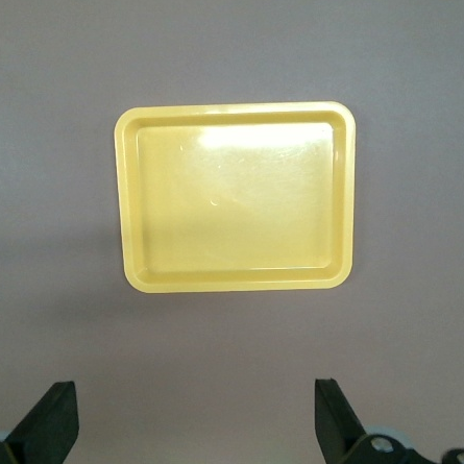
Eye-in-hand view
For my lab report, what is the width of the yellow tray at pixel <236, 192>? About 32.8 cm.
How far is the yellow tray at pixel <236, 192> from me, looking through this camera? About 59.4 cm.
